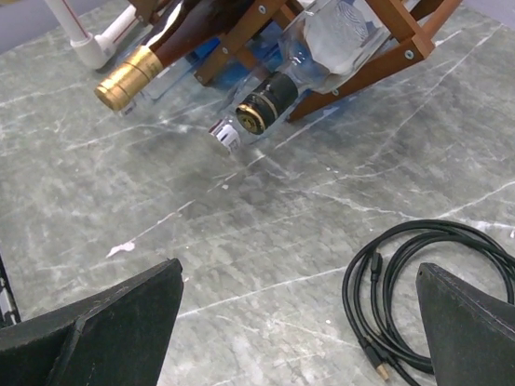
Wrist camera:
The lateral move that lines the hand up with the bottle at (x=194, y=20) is 11.2 centimetres left.
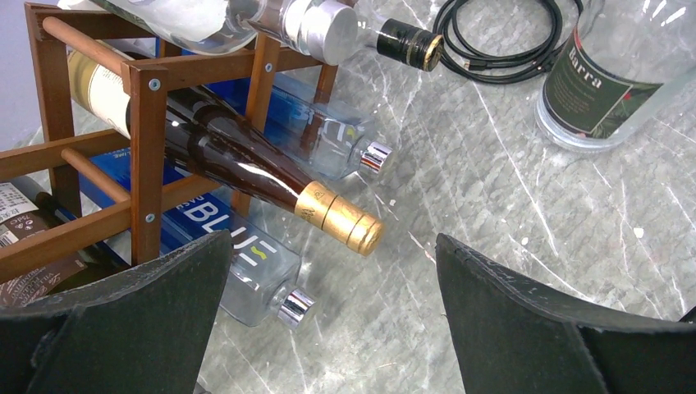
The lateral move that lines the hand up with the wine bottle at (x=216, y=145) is 9.7 centimetres left.
